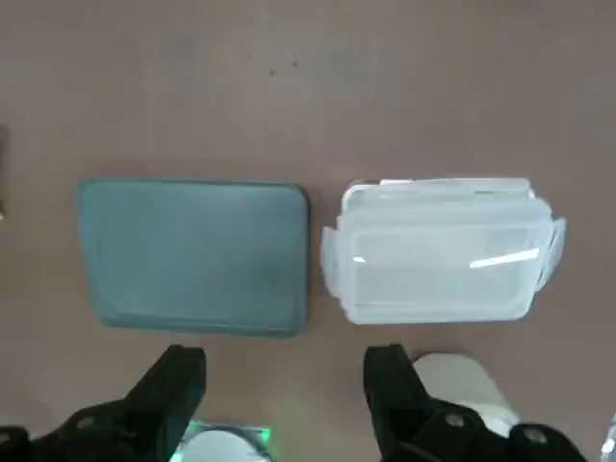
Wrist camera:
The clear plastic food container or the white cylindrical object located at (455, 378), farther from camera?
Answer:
white cylindrical object
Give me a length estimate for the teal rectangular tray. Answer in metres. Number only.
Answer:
0.356
